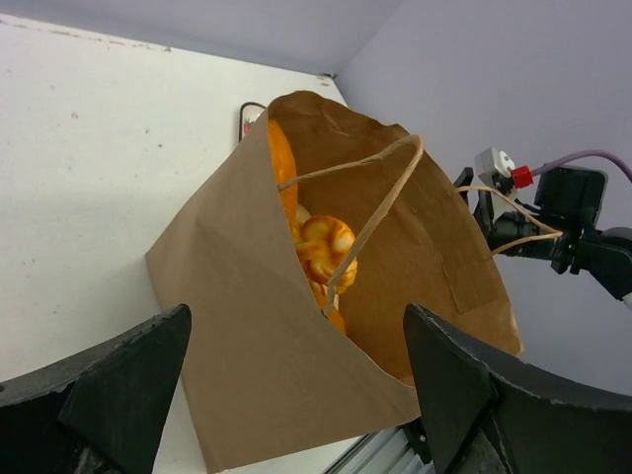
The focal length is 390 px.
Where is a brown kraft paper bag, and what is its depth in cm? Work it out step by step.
Location: (277, 384)
Edges: (275, 99), (371, 431)
Span in the image = √((371 − 275)² + (431 − 99)²) = 346 px
Actual span ≈ 22.3 cm
Depth = focal length × actual span ÷ span in the image = 390 × 22.3 ÷ 346 = 25.1 cm
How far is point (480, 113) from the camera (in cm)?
80.8
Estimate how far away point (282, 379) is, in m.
0.270
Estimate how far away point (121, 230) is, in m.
0.462
